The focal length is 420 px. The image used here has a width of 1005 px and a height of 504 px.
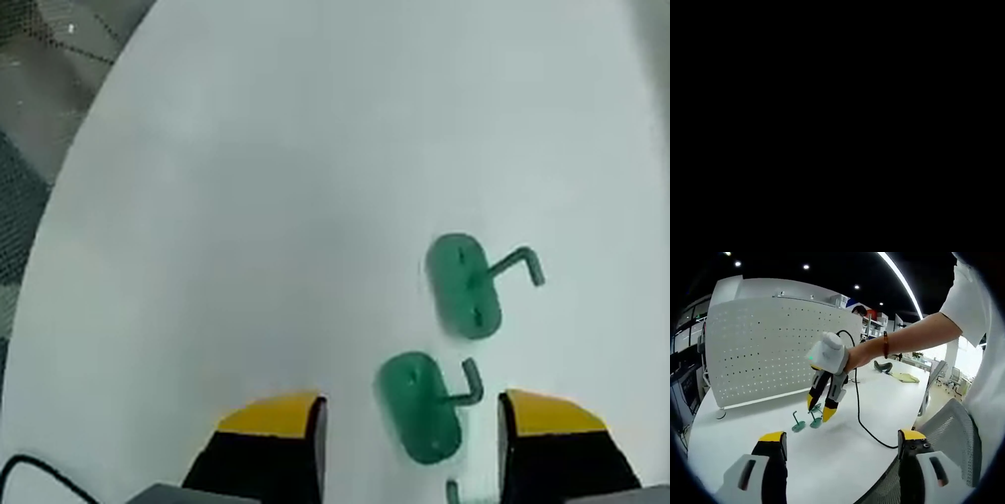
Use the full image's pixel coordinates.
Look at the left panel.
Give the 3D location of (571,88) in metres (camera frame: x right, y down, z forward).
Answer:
(0.127, -0.088, 0.189)

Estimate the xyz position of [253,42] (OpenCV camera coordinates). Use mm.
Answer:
(-53, -121, 225)

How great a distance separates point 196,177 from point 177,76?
7.6 cm

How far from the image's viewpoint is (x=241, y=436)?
84 mm

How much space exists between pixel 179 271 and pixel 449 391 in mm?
128

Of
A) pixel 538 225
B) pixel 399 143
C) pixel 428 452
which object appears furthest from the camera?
pixel 399 143

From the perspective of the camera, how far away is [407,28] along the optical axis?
21.4 cm

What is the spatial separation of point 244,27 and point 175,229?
0.439 feet

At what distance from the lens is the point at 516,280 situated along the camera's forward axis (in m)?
0.164

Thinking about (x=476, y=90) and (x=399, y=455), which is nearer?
(x=399, y=455)

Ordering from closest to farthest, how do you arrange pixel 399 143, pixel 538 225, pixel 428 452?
pixel 428 452, pixel 538 225, pixel 399 143

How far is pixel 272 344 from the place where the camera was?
0.559ft

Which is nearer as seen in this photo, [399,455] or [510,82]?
[399,455]

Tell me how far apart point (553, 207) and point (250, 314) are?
0.467ft

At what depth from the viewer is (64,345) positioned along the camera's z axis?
0.182m

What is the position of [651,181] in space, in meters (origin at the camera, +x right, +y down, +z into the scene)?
(0.159, -0.032, 0.166)

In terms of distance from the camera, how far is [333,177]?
0.622ft

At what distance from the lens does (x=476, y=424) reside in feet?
0.490

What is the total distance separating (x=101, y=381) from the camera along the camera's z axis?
0.175m

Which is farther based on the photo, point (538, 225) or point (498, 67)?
point (498, 67)

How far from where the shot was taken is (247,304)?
0.177 metres

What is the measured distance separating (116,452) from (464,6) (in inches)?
12.23

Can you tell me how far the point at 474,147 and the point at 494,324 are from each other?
84mm
